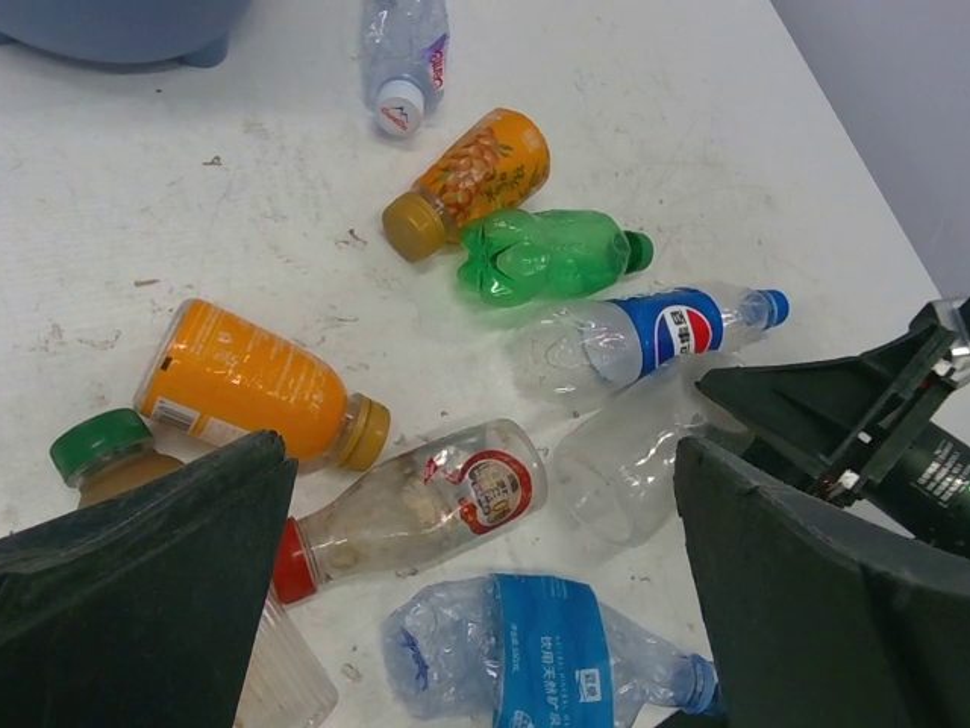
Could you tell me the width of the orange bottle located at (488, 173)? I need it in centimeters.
Roughly 4.5 cm.

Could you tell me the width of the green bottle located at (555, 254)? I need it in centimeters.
Roughly 5.6 cm.

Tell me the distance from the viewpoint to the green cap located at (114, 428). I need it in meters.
Roughly 0.292 m.

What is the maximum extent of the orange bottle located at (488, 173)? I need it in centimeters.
Roughly 12.1 cm.

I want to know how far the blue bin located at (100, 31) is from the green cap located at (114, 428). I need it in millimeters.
Roughly 228 mm.

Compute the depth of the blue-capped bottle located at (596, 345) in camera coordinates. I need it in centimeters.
Roughly 41.6 cm.

